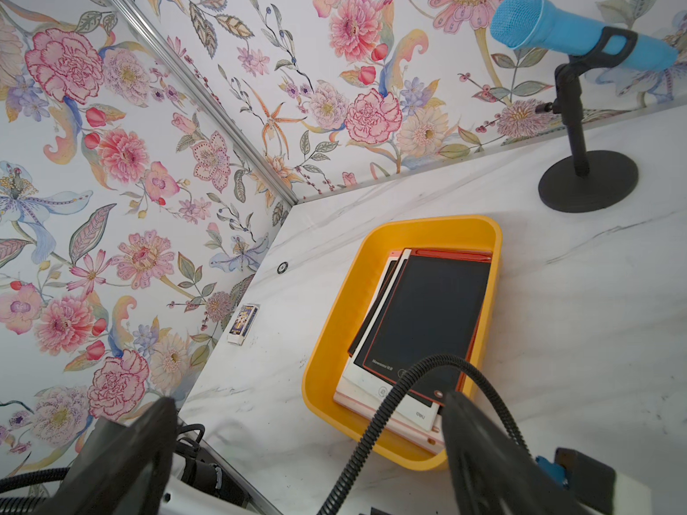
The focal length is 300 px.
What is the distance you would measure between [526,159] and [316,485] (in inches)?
25.36

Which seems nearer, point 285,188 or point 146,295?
point 146,295

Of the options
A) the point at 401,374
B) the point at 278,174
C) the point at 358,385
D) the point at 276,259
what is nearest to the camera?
the point at 401,374

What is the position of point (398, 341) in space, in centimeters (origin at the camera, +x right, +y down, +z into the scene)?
(8.2, 12.1, 48.1)

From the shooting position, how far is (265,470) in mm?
514

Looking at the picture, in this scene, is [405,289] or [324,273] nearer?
[405,289]

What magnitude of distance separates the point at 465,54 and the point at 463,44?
17 mm

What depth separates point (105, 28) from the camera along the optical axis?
2.190 feet

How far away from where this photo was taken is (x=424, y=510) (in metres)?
0.375

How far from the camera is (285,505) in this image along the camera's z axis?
1.512ft

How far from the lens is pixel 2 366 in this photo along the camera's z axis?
0.527 m

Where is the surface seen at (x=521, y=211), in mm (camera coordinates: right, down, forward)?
(296, -74, 547)

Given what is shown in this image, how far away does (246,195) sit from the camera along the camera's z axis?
98.4 centimetres

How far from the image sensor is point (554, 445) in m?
0.356

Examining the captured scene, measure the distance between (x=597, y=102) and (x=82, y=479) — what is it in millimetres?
777

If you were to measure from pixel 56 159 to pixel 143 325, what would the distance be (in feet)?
1.378

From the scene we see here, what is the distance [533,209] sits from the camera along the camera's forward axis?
53.6 cm
